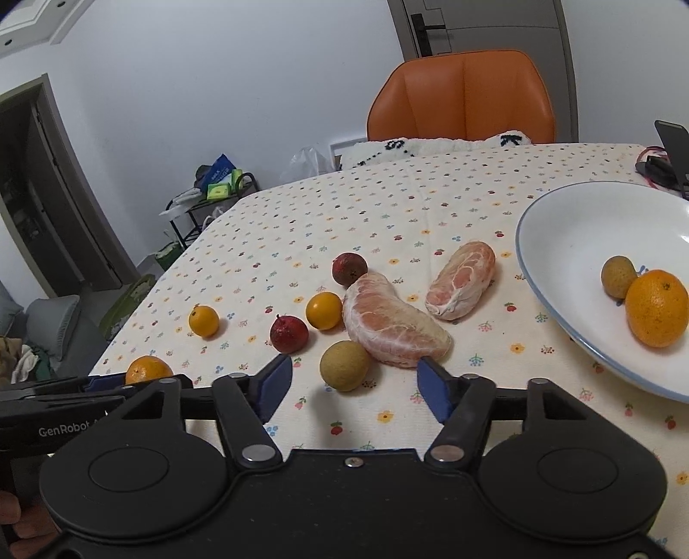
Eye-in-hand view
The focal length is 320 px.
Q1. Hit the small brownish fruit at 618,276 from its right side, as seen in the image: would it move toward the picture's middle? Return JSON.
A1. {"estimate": "yes"}

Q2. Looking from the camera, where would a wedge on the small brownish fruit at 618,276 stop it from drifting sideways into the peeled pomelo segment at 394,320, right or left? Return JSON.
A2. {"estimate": "left"}

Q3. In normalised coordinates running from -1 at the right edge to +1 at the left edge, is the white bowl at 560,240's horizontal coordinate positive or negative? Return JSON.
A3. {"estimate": "negative"}

